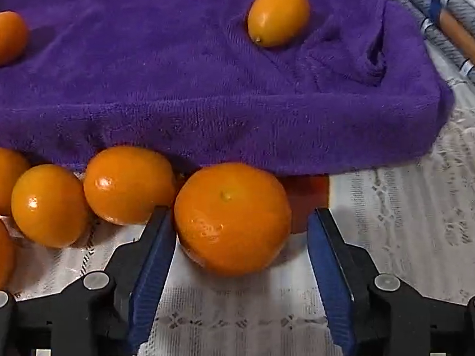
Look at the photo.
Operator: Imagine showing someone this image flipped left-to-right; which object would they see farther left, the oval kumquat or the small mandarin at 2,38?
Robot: the oval kumquat
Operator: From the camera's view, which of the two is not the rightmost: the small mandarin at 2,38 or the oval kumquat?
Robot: the small mandarin
